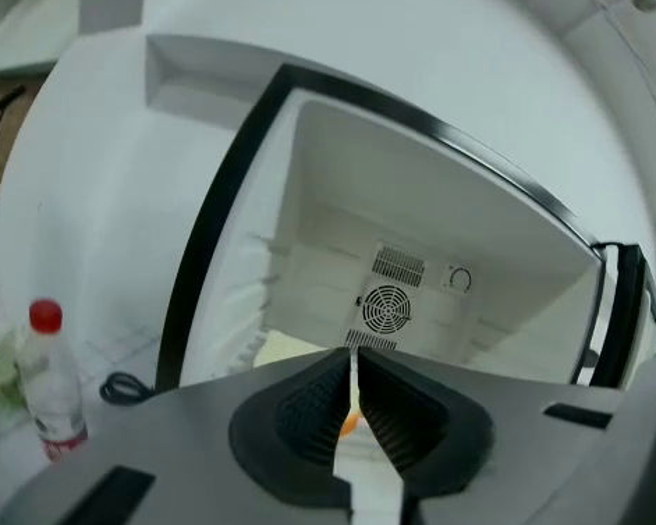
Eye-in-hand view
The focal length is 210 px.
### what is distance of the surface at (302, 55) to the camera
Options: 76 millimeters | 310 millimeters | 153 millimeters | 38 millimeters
310 millimeters

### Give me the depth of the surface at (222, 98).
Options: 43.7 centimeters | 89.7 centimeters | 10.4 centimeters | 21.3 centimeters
43.7 centimeters

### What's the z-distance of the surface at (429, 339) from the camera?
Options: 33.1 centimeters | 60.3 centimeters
33.1 centimeters

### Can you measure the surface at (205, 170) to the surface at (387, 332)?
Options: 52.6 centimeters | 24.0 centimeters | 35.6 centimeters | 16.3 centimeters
52.6 centimeters

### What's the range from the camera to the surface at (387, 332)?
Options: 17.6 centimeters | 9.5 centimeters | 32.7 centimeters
32.7 centimeters

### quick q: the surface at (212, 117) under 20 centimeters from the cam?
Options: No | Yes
No

